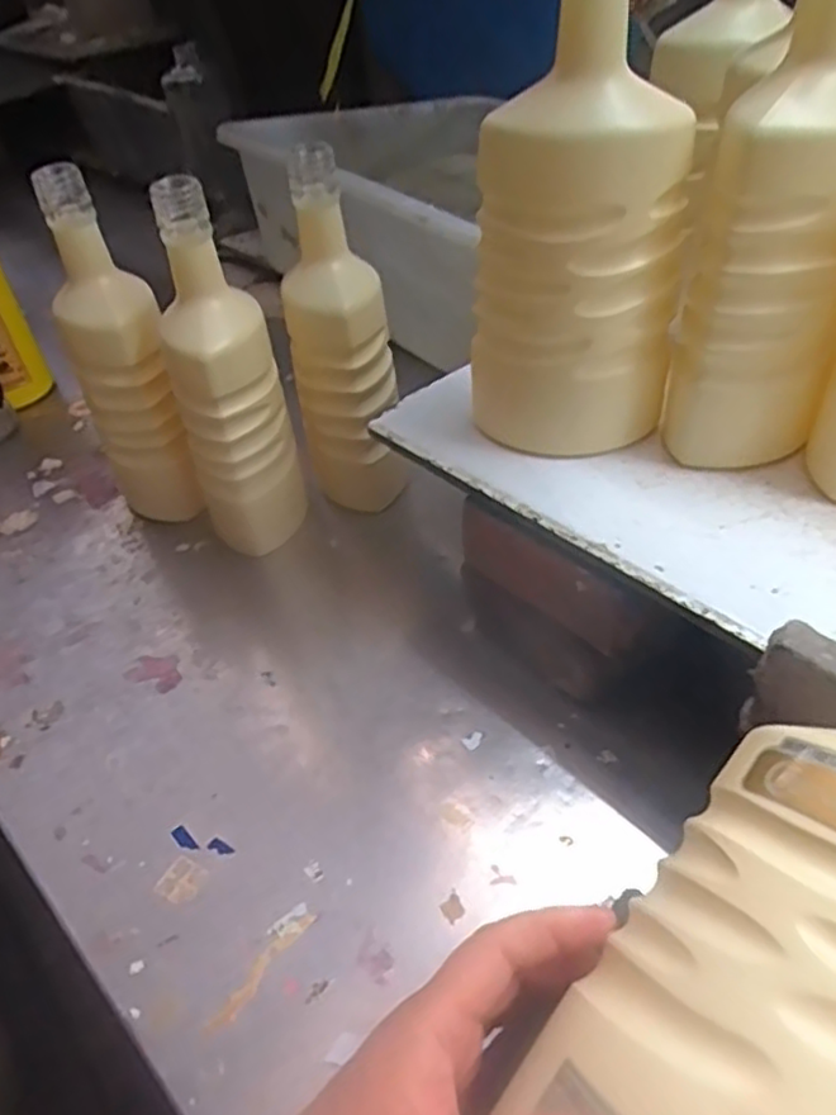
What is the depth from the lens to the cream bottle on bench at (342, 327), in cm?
56.5
